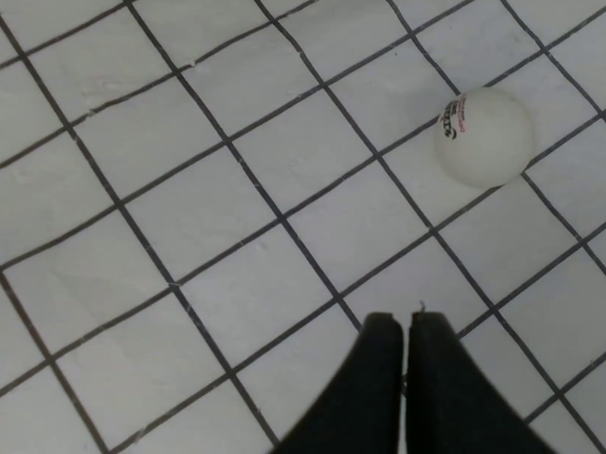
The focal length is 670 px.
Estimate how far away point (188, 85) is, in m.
0.284
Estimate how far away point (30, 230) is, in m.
0.256
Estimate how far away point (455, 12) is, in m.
0.312
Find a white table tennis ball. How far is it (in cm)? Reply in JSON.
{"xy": [483, 126], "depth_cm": 25.1}
